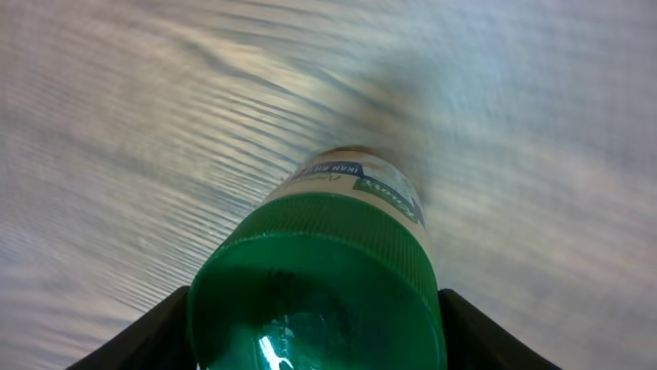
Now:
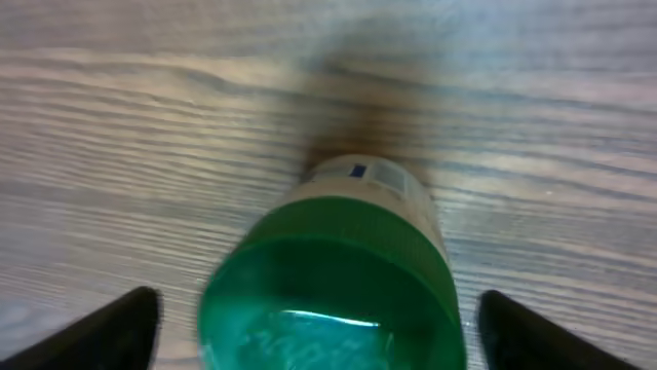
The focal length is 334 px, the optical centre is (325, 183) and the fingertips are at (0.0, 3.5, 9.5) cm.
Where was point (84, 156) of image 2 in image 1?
[60, 94]
